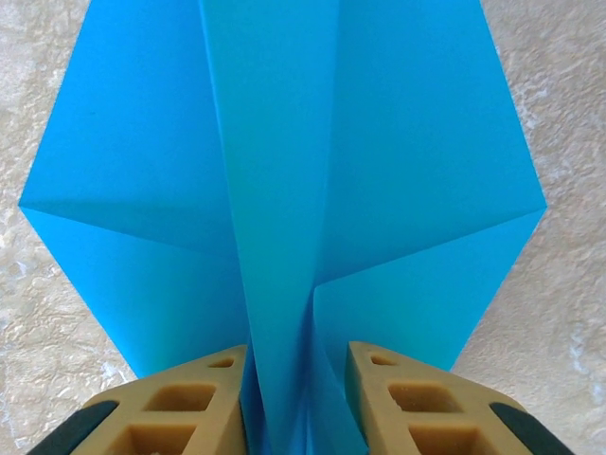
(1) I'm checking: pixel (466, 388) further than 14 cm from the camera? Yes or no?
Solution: no
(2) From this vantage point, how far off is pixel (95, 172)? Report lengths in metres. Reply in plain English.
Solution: The distance between the lens and pixel (95, 172) is 0.087 m.
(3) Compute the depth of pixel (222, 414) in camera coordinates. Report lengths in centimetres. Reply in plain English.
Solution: Measured from the camera, pixel (222, 414) is 6.1 cm away.
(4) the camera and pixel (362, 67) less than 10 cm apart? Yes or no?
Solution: yes
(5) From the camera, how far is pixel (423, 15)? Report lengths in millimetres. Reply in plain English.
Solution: The camera is separated from pixel (423, 15) by 84 mm.
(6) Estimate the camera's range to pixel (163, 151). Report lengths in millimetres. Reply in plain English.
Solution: In camera coordinates, pixel (163, 151) has a depth of 86 mm.
